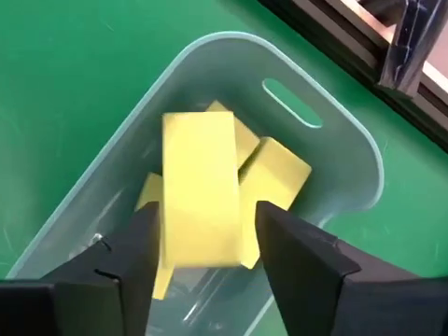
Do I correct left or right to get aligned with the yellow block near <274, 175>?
Right.
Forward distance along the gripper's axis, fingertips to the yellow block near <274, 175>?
4.4 cm.
